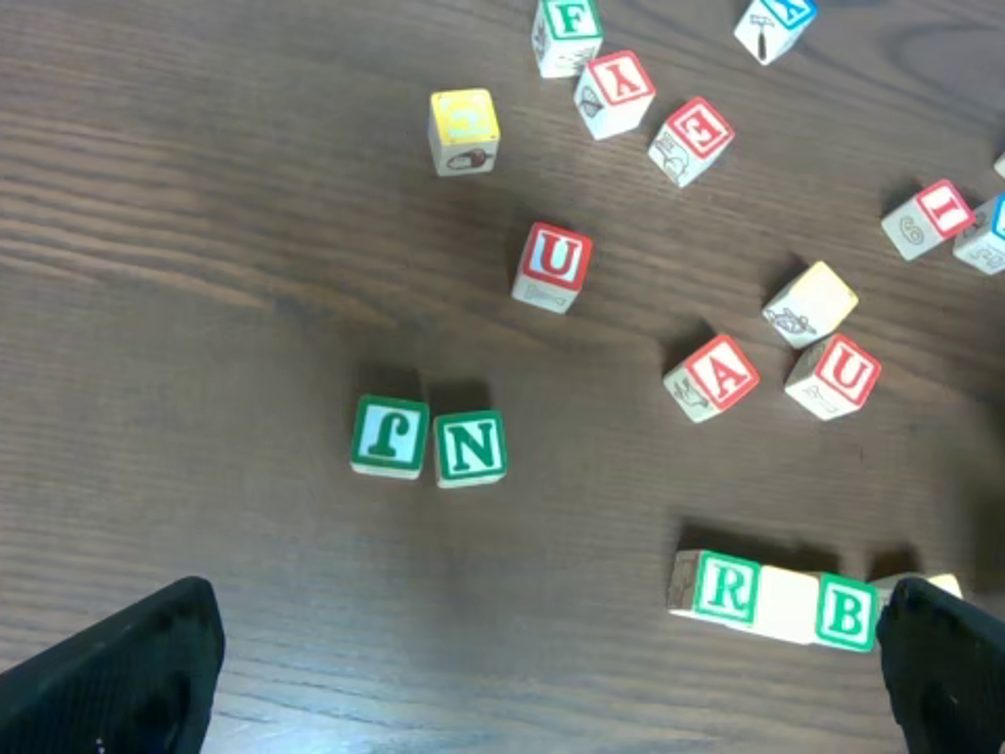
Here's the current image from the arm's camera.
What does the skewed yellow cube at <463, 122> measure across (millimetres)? Just about 34 millimetres.
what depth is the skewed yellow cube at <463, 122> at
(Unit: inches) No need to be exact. Its depth is about 13 inches.
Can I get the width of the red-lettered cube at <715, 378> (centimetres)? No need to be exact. Roughly 4 centimetres.
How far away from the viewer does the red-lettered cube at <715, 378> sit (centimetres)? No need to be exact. 33 centimetres or so.
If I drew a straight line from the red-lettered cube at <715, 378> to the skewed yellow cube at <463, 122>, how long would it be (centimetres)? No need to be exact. Looks like 18 centimetres.
